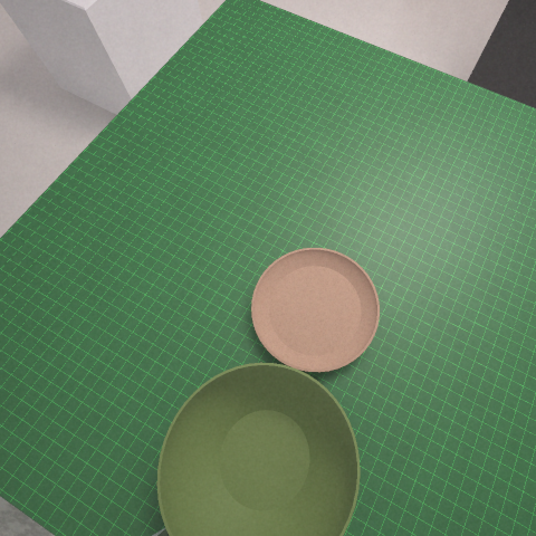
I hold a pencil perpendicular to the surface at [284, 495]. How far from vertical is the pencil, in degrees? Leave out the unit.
0

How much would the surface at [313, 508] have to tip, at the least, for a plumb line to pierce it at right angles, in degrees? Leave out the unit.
47

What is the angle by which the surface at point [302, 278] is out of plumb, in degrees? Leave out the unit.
90

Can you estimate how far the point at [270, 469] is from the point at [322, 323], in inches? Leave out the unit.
8.4

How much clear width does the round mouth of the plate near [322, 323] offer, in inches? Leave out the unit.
7.4

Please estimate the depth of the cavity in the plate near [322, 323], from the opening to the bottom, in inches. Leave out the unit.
0.7

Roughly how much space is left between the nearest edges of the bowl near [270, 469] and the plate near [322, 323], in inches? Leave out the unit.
1.1

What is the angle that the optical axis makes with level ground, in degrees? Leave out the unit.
68

